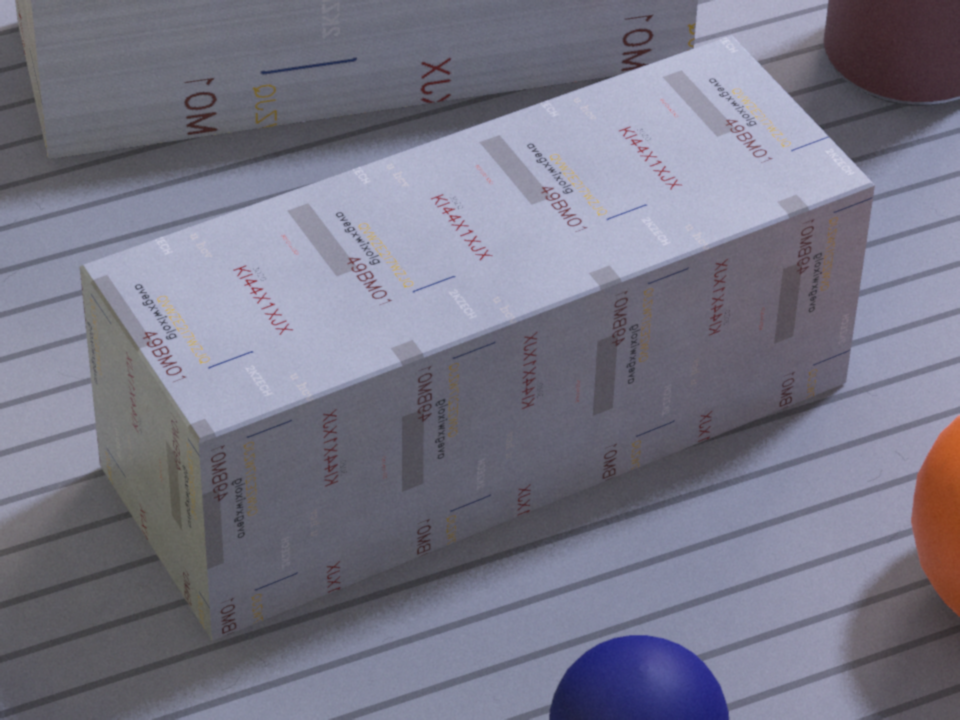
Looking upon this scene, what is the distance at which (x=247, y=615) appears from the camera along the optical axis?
0.772 metres

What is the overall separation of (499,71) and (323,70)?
54mm

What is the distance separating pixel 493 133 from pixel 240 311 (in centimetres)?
9.1

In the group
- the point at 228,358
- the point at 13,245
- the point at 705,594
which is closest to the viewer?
the point at 228,358

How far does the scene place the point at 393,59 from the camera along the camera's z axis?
2.963ft

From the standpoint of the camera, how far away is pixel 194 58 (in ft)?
2.902

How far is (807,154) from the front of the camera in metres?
0.795

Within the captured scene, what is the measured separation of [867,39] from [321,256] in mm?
220

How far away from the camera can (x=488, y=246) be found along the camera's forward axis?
2.521 feet

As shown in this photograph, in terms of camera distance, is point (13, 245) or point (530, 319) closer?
point (530, 319)

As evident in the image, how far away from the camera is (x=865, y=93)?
0.926 metres

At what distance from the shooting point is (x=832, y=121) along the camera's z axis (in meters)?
0.917

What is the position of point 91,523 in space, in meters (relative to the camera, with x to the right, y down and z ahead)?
(-0.101, 0.042, 0.800)

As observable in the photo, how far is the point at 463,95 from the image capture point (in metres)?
0.920

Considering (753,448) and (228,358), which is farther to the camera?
(753,448)

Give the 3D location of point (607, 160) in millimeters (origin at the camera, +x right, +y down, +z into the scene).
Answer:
(33, -51, 792)

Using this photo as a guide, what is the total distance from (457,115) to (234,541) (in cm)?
20.9
